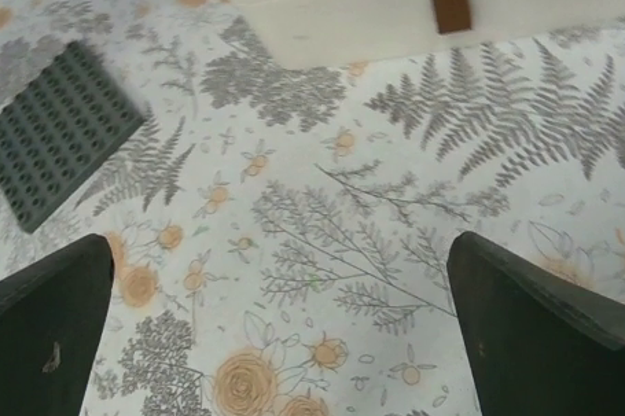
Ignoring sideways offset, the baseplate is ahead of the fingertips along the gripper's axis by 26.3 centimetres.
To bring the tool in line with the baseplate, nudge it left.
